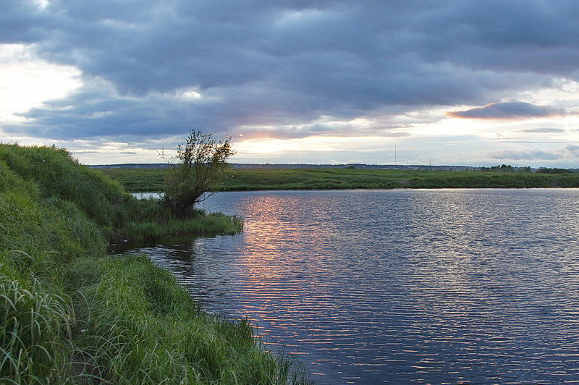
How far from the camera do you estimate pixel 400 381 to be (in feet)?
40.5

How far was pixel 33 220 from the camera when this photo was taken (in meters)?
18.5

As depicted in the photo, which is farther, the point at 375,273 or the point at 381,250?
the point at 381,250

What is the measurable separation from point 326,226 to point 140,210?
51.4 ft

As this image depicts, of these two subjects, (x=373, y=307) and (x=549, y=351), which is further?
(x=373, y=307)

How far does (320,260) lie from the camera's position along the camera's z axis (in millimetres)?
29309

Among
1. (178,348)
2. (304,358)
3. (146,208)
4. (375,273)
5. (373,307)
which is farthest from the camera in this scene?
(146,208)

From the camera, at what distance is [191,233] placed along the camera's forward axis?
1701 inches

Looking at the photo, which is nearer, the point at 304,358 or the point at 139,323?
the point at 139,323

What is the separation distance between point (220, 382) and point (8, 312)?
3985mm

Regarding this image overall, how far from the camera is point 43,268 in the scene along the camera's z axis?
42.2 feet

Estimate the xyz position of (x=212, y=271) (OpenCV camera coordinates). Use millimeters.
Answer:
(-3667, 3800, 26946)

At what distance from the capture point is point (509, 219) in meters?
53.2

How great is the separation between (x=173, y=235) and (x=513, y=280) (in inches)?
1030

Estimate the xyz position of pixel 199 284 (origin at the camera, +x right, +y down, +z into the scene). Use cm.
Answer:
(-376, 388, 2365)

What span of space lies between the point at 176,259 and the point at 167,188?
15.6 metres

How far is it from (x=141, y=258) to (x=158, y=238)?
17205mm

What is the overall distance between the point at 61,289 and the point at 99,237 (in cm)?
1786

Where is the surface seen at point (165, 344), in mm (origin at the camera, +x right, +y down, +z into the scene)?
(-2361, 2926, 10738)

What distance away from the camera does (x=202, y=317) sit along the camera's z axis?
49.4ft

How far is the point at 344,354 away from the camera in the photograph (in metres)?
14.2

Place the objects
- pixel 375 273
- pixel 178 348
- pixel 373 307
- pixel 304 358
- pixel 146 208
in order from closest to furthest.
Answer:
pixel 178 348 → pixel 304 358 → pixel 373 307 → pixel 375 273 → pixel 146 208

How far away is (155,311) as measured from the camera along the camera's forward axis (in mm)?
15126
